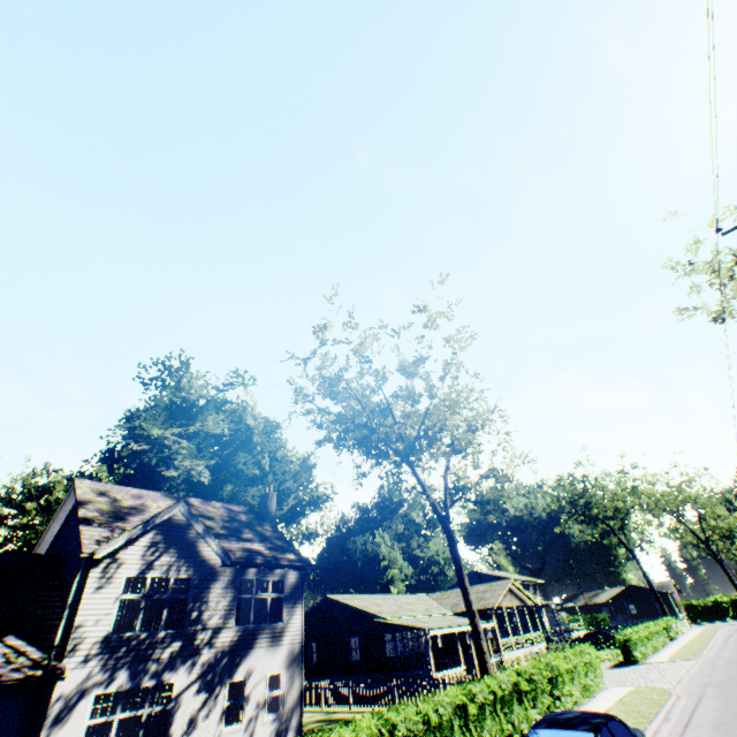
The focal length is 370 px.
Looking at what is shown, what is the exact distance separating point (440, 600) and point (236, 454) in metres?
32.7

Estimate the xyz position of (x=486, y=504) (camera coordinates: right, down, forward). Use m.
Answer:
(8.40, 9.71, 26.23)

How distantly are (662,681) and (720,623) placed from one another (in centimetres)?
5102

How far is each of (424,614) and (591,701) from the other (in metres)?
17.3

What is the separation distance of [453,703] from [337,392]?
17.1 m

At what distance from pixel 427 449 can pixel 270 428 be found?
27874 millimetres

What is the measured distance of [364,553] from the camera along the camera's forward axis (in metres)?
65.6

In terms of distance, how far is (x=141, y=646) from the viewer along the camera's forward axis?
1381 cm

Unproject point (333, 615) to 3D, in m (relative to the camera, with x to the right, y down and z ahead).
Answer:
(-3.06, 21.49, 32.06)

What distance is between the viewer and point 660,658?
86.6ft

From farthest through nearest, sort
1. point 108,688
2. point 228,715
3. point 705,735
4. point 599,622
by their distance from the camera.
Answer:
point 599,622
point 228,715
point 108,688
point 705,735

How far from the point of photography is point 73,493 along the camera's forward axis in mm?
18672

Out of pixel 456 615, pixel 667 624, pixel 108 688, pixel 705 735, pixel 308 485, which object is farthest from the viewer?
pixel 308 485

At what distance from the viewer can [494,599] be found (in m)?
33.9

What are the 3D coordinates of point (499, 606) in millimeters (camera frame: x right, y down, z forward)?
(12436, 22626, 35062)

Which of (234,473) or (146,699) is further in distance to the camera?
(234,473)

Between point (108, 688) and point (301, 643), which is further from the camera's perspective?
point (301, 643)

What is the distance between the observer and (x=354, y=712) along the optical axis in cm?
2112

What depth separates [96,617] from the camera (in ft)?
43.4

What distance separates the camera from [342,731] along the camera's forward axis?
790cm

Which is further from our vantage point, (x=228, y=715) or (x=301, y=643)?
(x=301, y=643)

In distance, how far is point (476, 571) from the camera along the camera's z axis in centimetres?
5756

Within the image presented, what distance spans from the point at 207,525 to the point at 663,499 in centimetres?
8913
